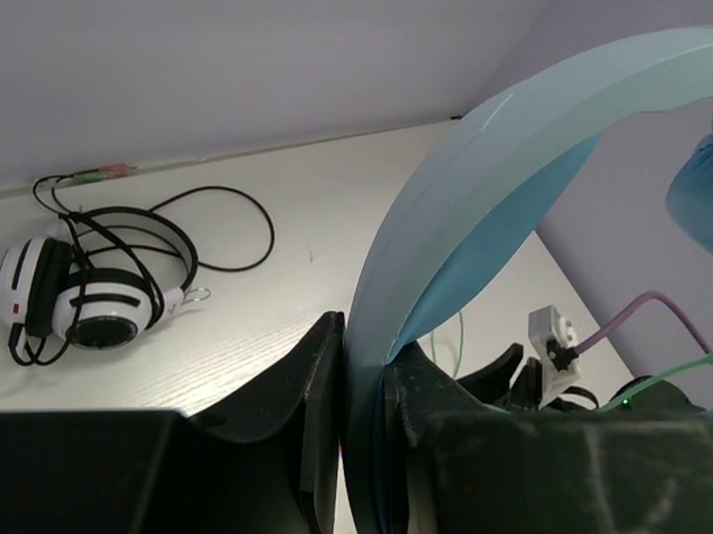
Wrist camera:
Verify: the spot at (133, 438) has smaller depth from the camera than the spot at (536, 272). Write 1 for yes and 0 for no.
1
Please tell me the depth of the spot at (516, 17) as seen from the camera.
Roughly 0.834 m from the viewpoint.
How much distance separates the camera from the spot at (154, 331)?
The camera is 0.612 m from the spot at (154, 331).
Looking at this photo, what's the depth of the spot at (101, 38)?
The depth is 0.530 m.
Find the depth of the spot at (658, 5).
Its depth is about 0.704 m.
